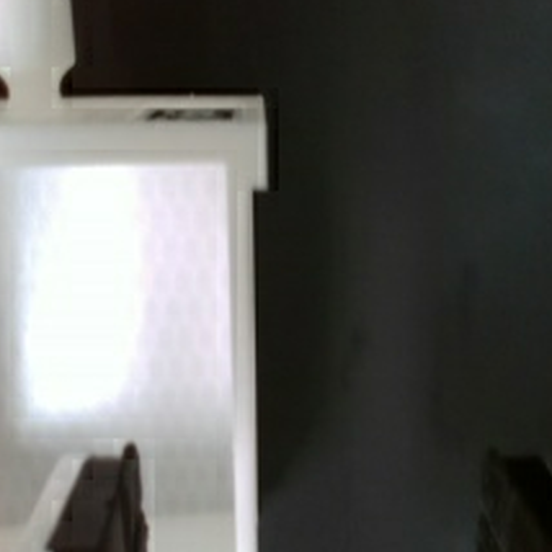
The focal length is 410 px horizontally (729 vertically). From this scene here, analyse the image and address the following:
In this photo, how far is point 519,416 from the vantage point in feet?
0.479

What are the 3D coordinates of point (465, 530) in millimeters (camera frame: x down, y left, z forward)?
(54, -71, 153)

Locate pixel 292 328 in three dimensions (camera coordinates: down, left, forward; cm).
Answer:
(1.0, -0.6, 13.7)

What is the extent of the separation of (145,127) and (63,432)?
8.7cm

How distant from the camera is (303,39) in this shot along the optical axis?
0.402ft

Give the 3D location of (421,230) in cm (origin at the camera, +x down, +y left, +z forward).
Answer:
(-0.8, -4.8, 13.4)

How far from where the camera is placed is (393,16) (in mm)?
123

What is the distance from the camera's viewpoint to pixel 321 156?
0.421 feet

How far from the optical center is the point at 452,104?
0.419ft

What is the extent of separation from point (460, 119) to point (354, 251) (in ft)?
0.132

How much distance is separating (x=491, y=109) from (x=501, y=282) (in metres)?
0.033

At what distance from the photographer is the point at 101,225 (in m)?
0.128

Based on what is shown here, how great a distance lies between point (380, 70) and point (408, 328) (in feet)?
0.163

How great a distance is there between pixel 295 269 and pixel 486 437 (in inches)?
3.09

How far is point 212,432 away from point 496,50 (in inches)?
4.53

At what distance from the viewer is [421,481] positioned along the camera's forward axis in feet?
0.488

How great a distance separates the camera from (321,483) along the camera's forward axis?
14.7 cm

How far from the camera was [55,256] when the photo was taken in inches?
5.07

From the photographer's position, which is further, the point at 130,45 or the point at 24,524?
the point at 24,524

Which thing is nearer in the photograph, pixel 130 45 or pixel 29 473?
pixel 130 45
